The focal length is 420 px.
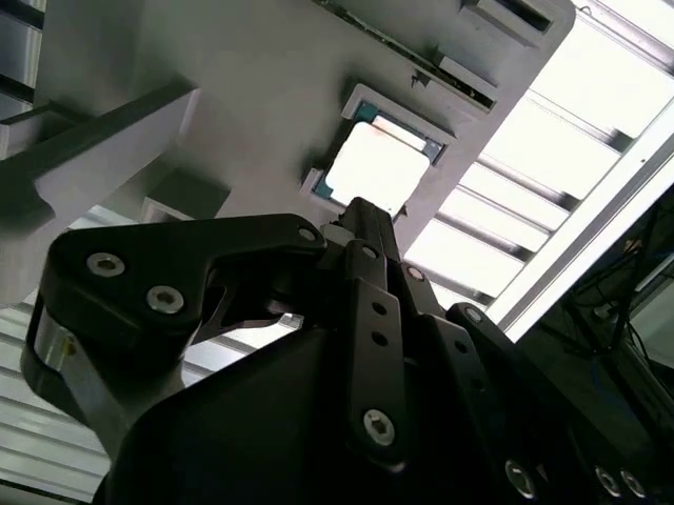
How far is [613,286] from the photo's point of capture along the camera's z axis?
1.171 metres

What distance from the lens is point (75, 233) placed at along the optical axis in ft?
0.261

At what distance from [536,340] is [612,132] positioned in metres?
1.294

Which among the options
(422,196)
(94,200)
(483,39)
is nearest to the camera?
(94,200)

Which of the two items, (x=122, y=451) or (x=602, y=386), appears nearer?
(x=122, y=451)

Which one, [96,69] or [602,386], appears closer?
[96,69]

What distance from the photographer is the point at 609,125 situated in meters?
0.215

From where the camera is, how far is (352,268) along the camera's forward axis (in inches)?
4.47

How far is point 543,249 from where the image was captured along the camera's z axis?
0.839 feet

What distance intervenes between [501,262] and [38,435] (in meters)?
0.427

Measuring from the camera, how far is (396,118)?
20.1 centimetres

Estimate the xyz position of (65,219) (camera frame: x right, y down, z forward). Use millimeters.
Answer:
(-84, -9, 128)

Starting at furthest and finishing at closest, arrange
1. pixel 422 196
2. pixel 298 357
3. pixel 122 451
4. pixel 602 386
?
pixel 602 386
pixel 422 196
pixel 298 357
pixel 122 451

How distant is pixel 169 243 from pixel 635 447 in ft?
6.985

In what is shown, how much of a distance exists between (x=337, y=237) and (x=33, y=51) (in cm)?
19.4

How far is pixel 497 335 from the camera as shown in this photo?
4.63 inches

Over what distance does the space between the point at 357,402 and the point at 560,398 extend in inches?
2.43

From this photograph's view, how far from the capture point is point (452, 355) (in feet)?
0.302

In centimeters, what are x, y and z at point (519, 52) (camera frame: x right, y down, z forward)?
(8.6, -9.2, 19.2)

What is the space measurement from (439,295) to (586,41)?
0.527ft

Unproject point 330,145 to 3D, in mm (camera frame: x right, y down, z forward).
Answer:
(-3, -55, 220)

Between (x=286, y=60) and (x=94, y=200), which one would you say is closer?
(x=94, y=200)

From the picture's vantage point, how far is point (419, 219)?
241 mm
